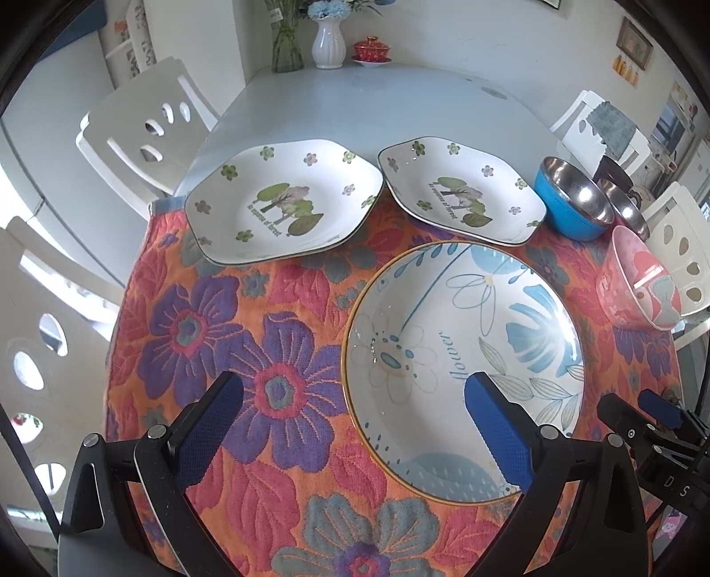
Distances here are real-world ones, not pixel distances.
Query: What distance separates pixel (156, 319) from pixel (234, 361)?
Result: Approximately 92mm.
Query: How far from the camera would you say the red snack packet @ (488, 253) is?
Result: Can't see any red snack packet.
Query: I'd like the distance from the camera to the round white plate @ (461, 346).
Result: Approximately 194mm.
